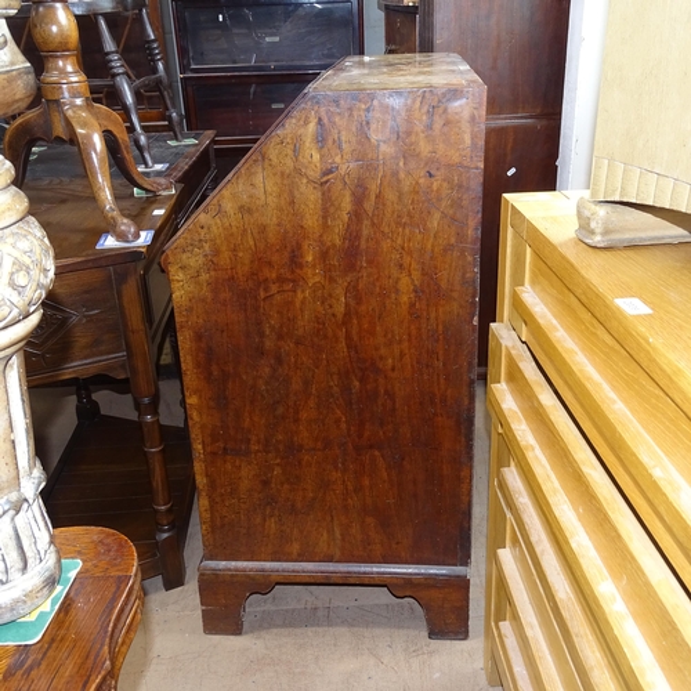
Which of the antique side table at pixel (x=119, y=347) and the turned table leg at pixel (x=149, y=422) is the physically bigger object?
the antique side table
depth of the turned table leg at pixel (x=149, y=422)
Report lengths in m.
about 2.45 m
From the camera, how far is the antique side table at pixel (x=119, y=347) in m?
about 2.33 m
